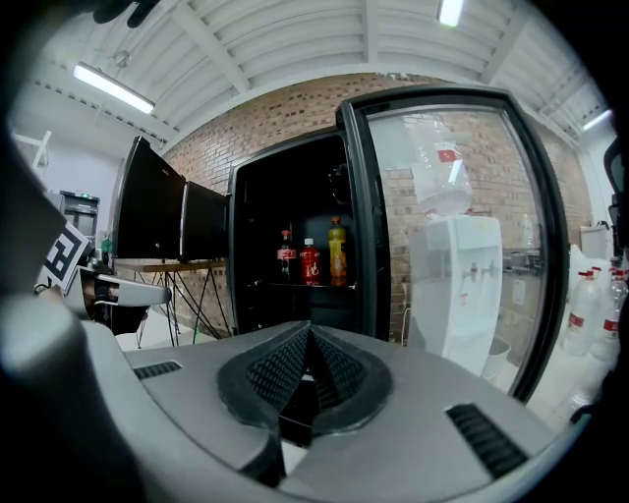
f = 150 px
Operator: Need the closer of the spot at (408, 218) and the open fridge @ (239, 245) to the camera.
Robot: The spot at (408, 218)
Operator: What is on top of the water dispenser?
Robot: A large, clear water bottle is on top of it.
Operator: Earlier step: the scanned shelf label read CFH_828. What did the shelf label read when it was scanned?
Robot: The shelf label read CFH_828.
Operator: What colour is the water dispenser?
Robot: The water dispenser is white.
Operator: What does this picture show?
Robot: A wide-angle view over a gripper shows an open black fridge holding a few drinks, with monitors to its left and a water dispenser seen through its glass door, in a room with a brick wall.
